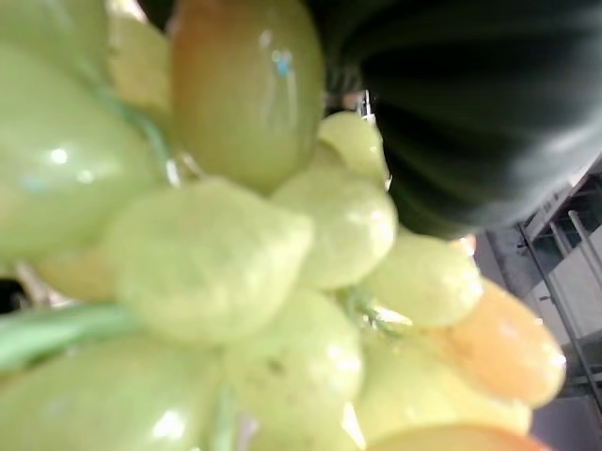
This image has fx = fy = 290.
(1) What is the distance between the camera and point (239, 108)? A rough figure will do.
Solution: I'd estimate 2 in.
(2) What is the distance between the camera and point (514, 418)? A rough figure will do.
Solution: I'd estimate 3 in.
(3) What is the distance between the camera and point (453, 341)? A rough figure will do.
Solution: I'd estimate 3 in.
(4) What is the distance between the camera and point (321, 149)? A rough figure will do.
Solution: I'd estimate 3 in.
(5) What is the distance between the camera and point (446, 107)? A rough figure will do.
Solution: I'd estimate 2 in.
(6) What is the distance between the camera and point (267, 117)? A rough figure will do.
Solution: I'd estimate 2 in.
